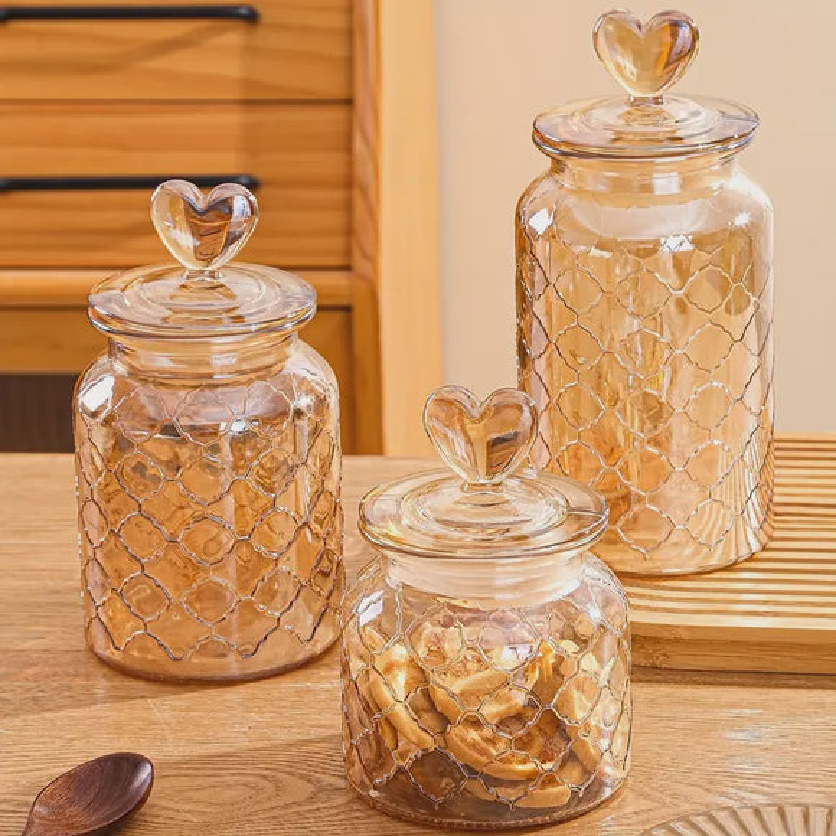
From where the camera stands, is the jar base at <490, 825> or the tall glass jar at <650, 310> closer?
the jar base
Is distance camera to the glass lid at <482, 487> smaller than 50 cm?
no
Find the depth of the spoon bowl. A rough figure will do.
approximately 88 cm
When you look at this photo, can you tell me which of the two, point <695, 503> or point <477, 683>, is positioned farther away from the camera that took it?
point <695, 503>
